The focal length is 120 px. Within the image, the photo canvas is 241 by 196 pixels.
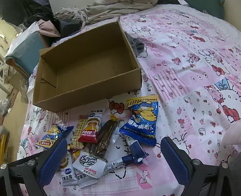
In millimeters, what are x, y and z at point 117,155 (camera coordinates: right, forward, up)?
(-5, 219, -119)

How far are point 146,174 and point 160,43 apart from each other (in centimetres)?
41.4

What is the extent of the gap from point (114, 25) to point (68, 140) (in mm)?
343

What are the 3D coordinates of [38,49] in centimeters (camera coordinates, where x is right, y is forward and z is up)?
(-60.3, 65.7, 37.6)

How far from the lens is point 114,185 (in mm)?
176

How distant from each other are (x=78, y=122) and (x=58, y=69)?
0.24 metres

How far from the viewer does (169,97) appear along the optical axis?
0.866 ft

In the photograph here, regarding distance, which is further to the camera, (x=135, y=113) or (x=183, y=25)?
(x=183, y=25)

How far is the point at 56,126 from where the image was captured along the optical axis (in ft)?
0.82

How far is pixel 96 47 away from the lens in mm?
357

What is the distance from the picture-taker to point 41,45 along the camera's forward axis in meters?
0.71

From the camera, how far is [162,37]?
1.366 ft

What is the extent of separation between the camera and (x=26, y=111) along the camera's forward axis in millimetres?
420

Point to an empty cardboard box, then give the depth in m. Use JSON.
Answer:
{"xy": [88, 68], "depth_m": 0.366}

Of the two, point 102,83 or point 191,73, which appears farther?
point 191,73

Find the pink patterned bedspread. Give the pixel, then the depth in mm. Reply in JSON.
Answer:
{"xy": [203, 77], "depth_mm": 257}

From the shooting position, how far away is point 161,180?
0.530ft

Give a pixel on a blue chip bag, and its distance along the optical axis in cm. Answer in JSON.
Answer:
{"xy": [142, 121], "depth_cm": 21.6}

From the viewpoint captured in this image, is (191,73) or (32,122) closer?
(191,73)

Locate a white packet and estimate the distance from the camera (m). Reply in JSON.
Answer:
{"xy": [88, 165], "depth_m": 0.191}

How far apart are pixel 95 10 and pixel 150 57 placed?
88.8cm
